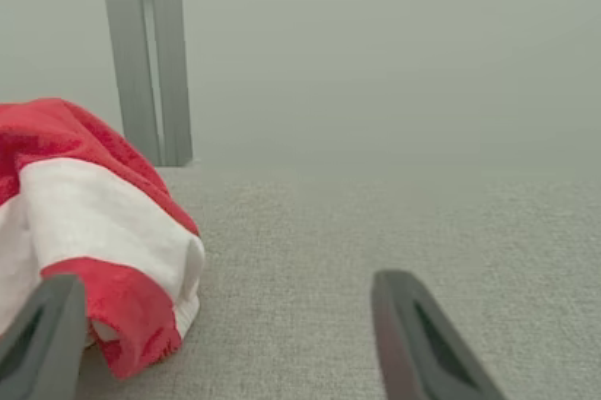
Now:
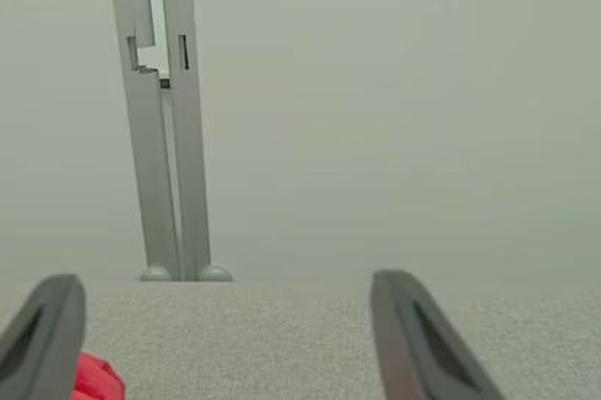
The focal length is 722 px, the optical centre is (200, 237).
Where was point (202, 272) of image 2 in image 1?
[182, 158]
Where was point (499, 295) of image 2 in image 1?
[485, 176]
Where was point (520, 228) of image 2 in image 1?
[507, 123]
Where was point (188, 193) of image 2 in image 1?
[170, 86]
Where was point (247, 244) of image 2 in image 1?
[229, 140]
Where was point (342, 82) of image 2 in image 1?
out of view
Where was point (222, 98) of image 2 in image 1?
out of view
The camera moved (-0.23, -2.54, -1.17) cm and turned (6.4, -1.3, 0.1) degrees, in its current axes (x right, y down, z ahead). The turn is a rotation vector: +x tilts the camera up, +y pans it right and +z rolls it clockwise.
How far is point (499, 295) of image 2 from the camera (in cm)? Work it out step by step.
In image 1: (485, 176)
Lens distortion: small
Without the rotation = (485, 176) rotated by (-6.4, 1.3, -0.1) degrees = (503, 256)
Parallax in y = 256 - 295 = -39 px
Pixels from centre = 256 - 237 = 19 px
Depth = (focal length * move down - pixels from centre * move ahead) / parallax = (722 * (-2.54) - 19 * (-1.17)) / (-39) = (-1833.88 - (-22.23)) / (-39) = -1811.65 / (-39) = 46.5 cm
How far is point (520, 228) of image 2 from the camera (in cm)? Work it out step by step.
In image 1: (507, 123)
Lens distortion: small
Without the rotation = (507, 123) rotated by (-6.4, 1.3, -0.1) degrees = (523, 203)
Parallax in y = 203 - 228 = -25 px
Pixels from centre = 203 - 237 = -34 px
Depth = (focal length * move down - pixels from centre * move ahead) / parallax = (722 * (-2.54) - (-34) * (-1.17)) / (-25) = (-1833.88 - 39.78) / (-25) = -1873.66 / (-25) = 74.9 cm
